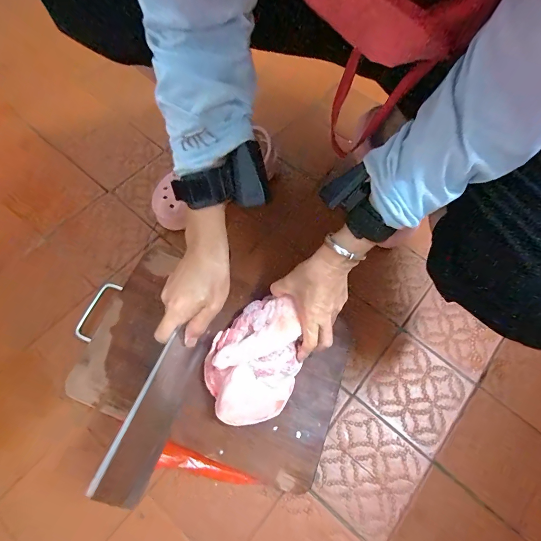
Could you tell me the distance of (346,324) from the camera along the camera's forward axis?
53.4cm

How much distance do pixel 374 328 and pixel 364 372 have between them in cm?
7.6

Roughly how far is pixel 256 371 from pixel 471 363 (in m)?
0.366

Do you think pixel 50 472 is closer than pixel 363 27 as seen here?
No

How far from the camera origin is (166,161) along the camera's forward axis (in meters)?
0.672

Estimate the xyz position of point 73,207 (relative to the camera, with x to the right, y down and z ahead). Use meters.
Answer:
(-0.374, -0.118, 0.611)

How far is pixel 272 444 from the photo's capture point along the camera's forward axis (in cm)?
43.3

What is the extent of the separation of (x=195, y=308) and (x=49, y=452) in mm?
346

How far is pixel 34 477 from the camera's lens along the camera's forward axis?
1.412 ft

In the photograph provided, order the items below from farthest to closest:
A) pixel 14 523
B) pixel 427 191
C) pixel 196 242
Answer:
pixel 14 523, pixel 196 242, pixel 427 191

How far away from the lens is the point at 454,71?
302mm

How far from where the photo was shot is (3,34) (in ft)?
3.439

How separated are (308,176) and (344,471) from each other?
53.9 cm

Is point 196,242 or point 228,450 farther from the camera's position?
point 228,450

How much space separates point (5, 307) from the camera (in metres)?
0.527

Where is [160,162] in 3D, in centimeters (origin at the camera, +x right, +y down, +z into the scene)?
(-22.4, -21.7, 66.5)

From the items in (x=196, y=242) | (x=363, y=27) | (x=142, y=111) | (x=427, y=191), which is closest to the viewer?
(x=363, y=27)

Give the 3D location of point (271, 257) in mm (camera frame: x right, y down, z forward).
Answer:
(2, -26, 699)

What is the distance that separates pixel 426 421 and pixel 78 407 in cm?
53.1

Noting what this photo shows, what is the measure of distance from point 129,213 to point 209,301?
363mm

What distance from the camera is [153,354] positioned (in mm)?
483

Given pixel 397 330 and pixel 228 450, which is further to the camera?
pixel 397 330

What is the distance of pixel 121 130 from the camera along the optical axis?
697 millimetres
